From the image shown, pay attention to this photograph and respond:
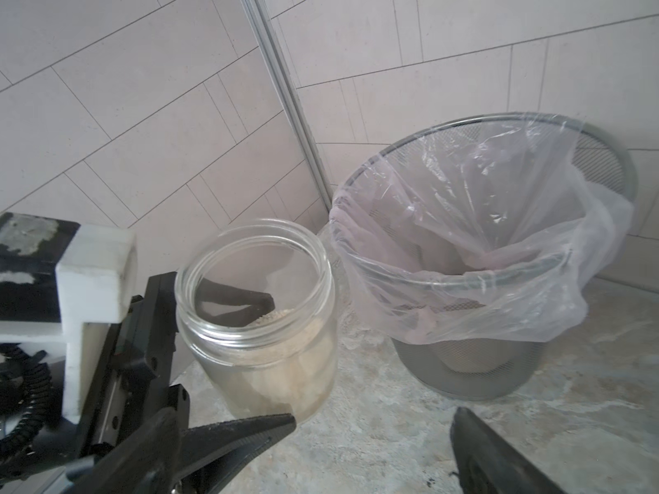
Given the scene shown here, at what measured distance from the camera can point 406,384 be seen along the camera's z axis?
45.3cm

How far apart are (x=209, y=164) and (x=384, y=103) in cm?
40.4

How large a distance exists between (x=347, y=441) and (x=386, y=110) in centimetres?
56.0

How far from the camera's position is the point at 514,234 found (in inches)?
14.46

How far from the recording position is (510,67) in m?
0.396

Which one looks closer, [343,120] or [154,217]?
[154,217]

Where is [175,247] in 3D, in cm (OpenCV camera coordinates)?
(-36.5, 0.3, 63.0)

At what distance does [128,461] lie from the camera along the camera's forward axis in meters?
0.065

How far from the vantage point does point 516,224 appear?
365mm

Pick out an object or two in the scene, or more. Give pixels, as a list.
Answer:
- bin (463, 367)

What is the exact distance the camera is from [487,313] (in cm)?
22.8

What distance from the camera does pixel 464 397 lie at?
409mm

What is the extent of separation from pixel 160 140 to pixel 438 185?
0.547 m

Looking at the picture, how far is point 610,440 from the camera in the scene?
1.113ft

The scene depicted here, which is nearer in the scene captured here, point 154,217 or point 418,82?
point 418,82

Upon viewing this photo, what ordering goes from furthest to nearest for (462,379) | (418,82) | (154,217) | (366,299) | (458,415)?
(154,217), (418,82), (462,379), (366,299), (458,415)

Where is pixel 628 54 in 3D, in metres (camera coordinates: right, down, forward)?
(0.314, -0.189, 0.328)

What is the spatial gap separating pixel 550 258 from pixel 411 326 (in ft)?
0.389
